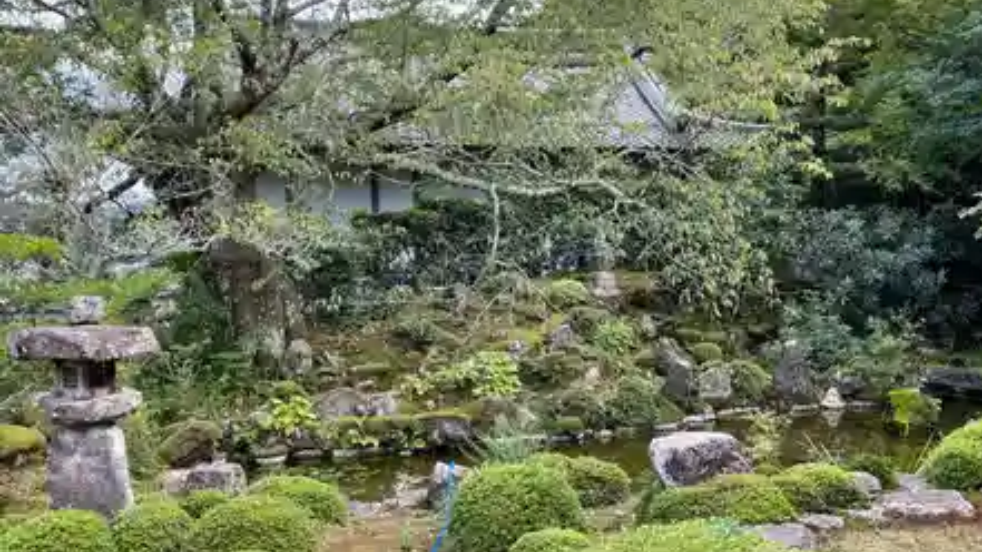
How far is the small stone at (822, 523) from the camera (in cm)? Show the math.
Edges: (799, 522), (844, 520)
Real span: about 28.3 cm
Apparent span = sqrt((844 - 799)^2 + (522 - 520)^2) = 45 px
Focal length: about 930 px
Distance from the camera = focal length * real span / apparent span = 930 * 28.3 / 45 = 584.9 cm
